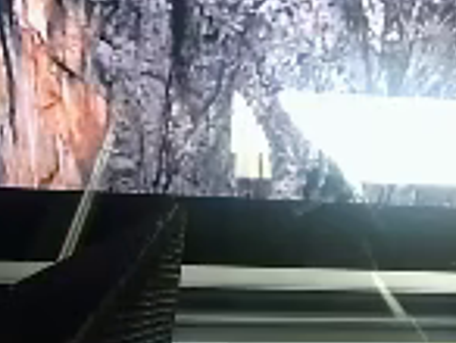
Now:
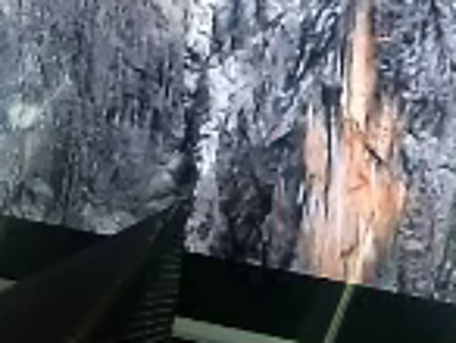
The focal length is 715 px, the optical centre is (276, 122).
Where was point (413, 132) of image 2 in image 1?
[106, 38]
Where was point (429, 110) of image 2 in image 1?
[122, 12]
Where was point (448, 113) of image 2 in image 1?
[143, 14]
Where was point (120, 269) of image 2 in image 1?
on the gripper
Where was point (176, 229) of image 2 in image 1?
on the gripper
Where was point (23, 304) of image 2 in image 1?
on the gripper
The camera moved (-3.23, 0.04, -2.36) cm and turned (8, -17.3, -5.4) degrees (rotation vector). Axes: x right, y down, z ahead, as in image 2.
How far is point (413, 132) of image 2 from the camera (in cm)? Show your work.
Match in image 1: (106, 38)
Lens distortion: small
Without the rotation = (106, 38) rotated by (-8, 17.3, 5.4) degrees = (329, 135)
Disparity in x = 329 - 413 = -84 px
Pixels from centre = 329 - 276 = 53 px
Depth = (focal length * move right - pixels from centre * move ahead) / disparity = (715 * (-3.23) - 53 * (-2.36)) / (-84) = (-2309.45 - (-125.08)) / (-84) = -2184.37 / (-84) = 26.0 cm
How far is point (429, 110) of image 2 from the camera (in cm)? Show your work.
Match in image 1: (122, 12)
Lens distortion: small
Without the rotation = (122, 12) rotated by (-8, 17.3, 5.4) degrees = (347, 111)
Disparity in x = 347 - 429 = -82 px
Pixels from centre = 347 - 276 = 71 px
Depth = (focal length * move right - pixels from centre * move ahead) / disparity = (715 * (-3.23) - 71 * (-2.36)) / (-82) = (-2309.45 - (-167.56)) / (-82) = -2141.89 / (-82) = 26.1 cm
